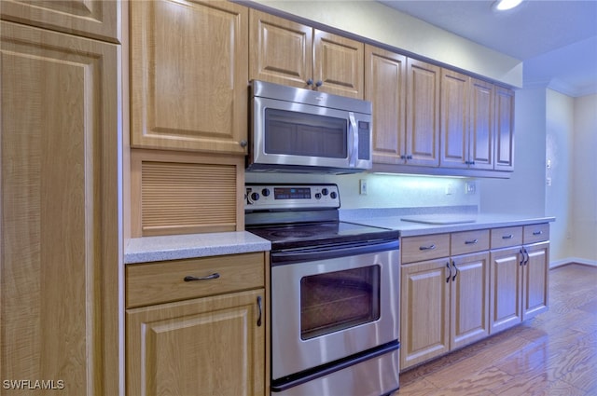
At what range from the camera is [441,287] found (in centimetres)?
183

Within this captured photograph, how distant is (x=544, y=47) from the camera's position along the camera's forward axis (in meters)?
2.45

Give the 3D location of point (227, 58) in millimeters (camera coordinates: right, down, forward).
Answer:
(-364, -714, 1484)

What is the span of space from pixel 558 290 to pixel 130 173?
4387 mm

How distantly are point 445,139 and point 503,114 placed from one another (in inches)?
34.3

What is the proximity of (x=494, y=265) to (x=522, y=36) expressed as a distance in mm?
1800

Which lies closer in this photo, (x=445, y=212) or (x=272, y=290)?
(x=272, y=290)

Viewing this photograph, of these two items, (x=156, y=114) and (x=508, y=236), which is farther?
(x=508, y=236)

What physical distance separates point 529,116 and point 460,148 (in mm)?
2191

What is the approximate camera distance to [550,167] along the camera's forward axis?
3.89 metres

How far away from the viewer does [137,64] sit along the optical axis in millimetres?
1307

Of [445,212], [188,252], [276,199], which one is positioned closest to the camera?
[188,252]

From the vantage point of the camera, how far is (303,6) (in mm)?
1652

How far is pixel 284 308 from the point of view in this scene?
132cm

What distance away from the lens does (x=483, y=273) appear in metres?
2.05

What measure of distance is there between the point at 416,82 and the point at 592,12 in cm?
121

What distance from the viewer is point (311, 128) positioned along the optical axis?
1.66m

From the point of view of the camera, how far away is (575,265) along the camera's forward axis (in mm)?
4273

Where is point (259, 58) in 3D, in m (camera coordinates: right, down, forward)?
(-0.21, -0.75, 1.57)

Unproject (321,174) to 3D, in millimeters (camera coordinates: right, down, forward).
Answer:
(163, -167, 2078)

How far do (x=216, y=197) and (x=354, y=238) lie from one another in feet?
2.49

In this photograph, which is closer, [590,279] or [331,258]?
[331,258]

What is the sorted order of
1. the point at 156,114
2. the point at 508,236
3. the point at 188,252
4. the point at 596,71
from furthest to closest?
the point at 596,71, the point at 508,236, the point at 156,114, the point at 188,252
